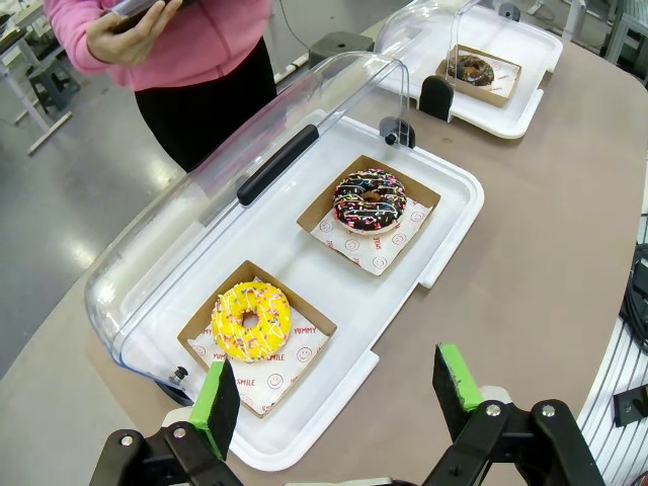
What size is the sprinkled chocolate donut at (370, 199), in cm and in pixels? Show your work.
Actual size ≈ 9.1 cm
Opposite edges: (334, 201), (406, 201)
Size in the image = 406 - 334 = 72 px
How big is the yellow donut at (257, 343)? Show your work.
Actual size ≈ 8.9 cm
Opposite edges: (213, 324), (290, 318)
Size in the image = √((290 - 213)² + (324 - 318)²) = 77 px
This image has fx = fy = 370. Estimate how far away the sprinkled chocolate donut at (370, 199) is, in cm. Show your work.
Distance from the camera = focal length · actual size / size in the image = 370 · 9.1 / 72 = 46.8 cm
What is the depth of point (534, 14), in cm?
230.0
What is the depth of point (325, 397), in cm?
37.6
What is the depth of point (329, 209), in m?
0.48
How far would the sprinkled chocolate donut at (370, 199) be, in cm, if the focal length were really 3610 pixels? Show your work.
Distance from the camera = focal length · actual size / size in the image = 3610 · 9.1 / 72 = 456.3 cm
